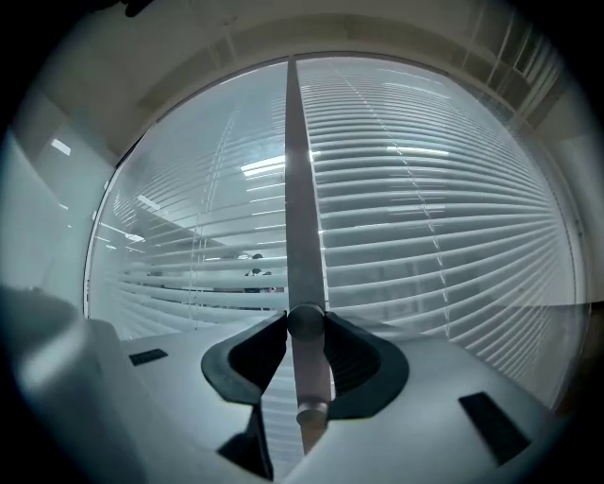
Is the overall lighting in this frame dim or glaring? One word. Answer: Dim
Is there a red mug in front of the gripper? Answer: No, there's no red mug in view.
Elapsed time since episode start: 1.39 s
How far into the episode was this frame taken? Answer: It was taken 1.39 s into the episode.
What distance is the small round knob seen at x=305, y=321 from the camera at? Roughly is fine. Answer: ~106 mm
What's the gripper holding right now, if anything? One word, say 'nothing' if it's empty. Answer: Nothing
